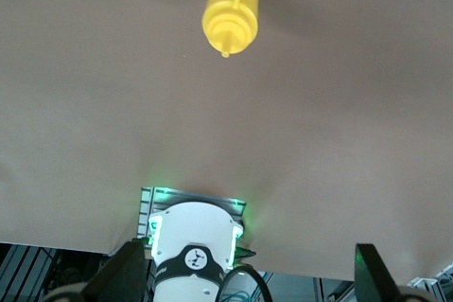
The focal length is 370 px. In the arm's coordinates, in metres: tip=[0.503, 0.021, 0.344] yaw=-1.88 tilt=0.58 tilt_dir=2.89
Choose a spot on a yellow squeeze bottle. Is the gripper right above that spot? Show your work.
Yellow squeeze bottle: at (230, 21)
Where the gripper would land: (252, 41)
Error right in the picture ≈ -0.018 m
Error up in the picture ≈ 0.020 m
Picture right, in the arm's axes = (cos(yaw), sin(yaw)) = (cos(-1.88), sin(-1.88)) = (-0.304, -0.953)
Picture up, in the arm's axes = (-sin(yaw), cos(yaw)) = (0.953, -0.304)
Move = error right × picture right + error up × picture up = -0.018 × (-0.304, -0.953) + 0.020 × (0.953, -0.304) = (0.025, 0.011) m
Goal = tip + move = (0.503, 0.021) + (0.025, 0.011) = (0.528, 0.032) m
Length of the move = √(0.025² + 0.011²) = 0.027 m
Lined up (within 0.02 m)? 0.027 ≥ 0.02, so no
